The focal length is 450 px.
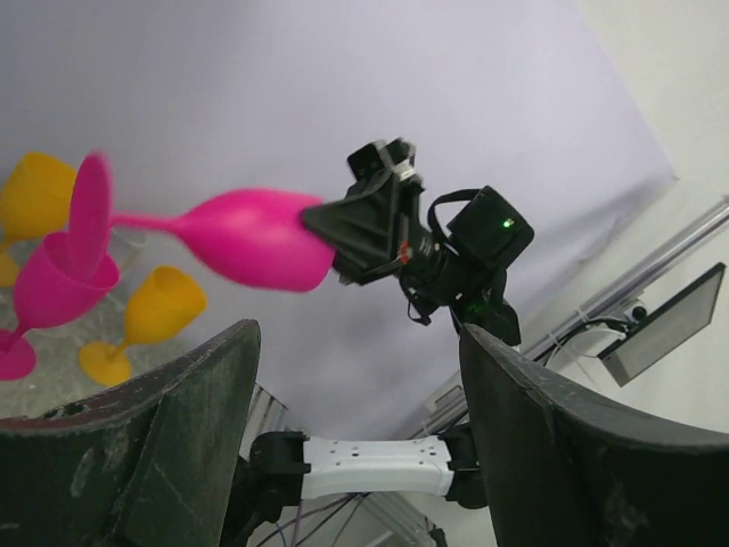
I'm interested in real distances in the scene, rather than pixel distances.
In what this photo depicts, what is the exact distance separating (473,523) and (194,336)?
79.4 centimetres

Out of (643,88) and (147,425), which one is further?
(643,88)

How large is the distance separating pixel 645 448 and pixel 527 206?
0.799 m

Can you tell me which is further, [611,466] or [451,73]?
[451,73]

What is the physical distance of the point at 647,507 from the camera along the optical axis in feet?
0.201

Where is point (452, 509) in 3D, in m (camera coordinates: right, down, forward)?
(0.210, 0.549, 1.041)

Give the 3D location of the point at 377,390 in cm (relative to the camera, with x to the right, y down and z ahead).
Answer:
(2.8, 22.3, 87.5)

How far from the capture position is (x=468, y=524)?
1065mm

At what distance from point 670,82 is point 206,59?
790 mm

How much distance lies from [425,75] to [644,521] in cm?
74.1

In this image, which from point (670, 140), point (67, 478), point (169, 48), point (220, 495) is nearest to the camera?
point (67, 478)

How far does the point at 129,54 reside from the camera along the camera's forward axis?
2.229 feet

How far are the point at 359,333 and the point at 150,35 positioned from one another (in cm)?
59.1

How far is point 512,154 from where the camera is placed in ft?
2.519

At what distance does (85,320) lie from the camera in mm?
641

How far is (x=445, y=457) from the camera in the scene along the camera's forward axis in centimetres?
58.1

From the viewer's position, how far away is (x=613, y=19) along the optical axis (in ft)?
2.407

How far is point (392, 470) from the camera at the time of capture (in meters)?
0.556

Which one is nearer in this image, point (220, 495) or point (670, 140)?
point (220, 495)

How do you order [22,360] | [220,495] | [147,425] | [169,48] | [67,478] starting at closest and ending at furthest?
[67,478] < [147,425] < [220,495] < [22,360] < [169,48]

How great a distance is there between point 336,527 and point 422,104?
814 mm

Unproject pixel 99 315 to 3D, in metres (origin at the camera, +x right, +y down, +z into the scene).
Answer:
(-0.399, 0.058, 0.669)

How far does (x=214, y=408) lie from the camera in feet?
0.373
